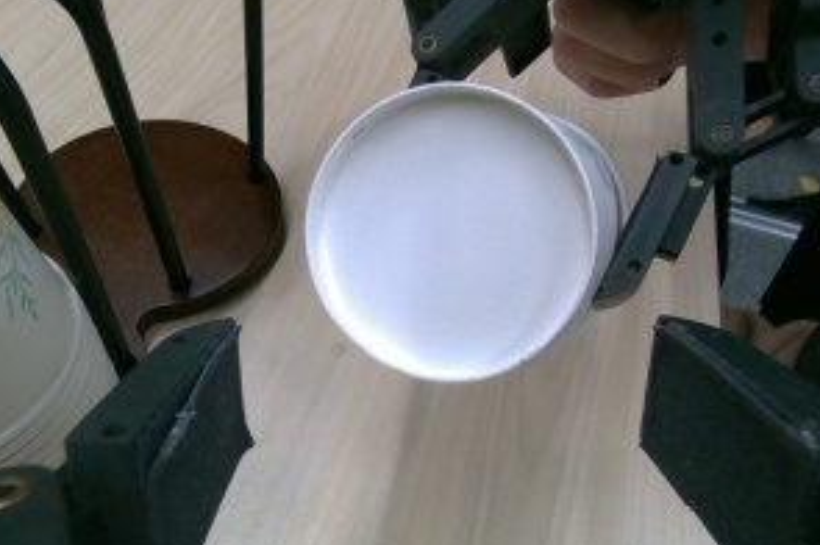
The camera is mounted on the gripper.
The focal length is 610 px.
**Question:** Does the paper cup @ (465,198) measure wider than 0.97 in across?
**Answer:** Yep

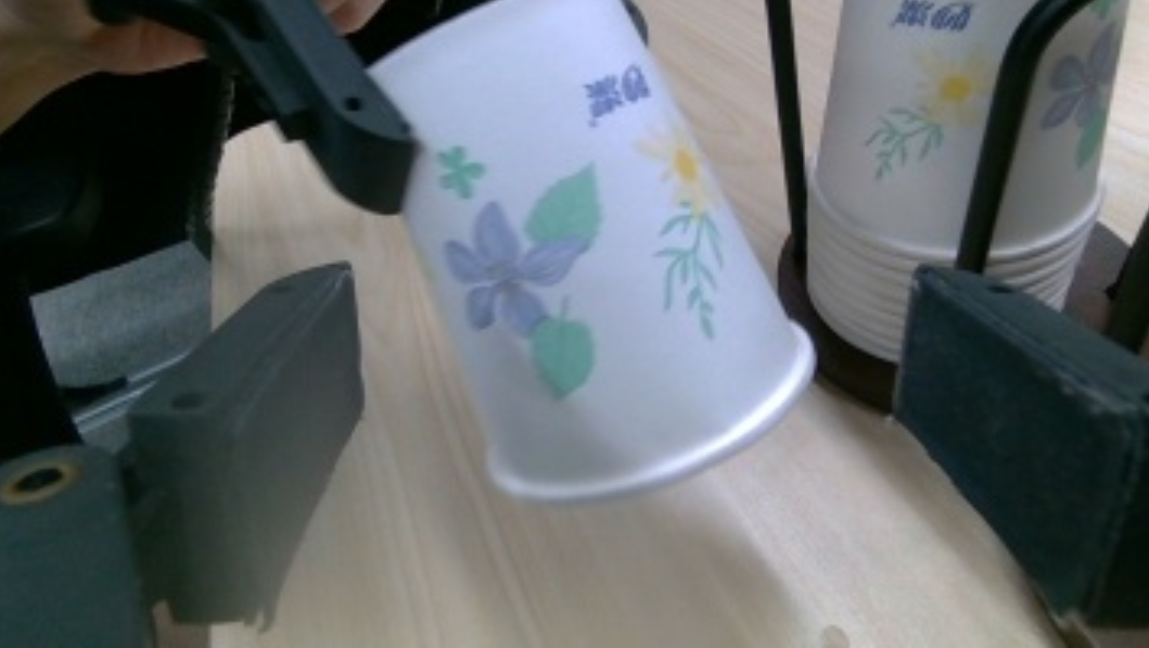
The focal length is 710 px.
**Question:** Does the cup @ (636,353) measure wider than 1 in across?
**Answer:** Yep

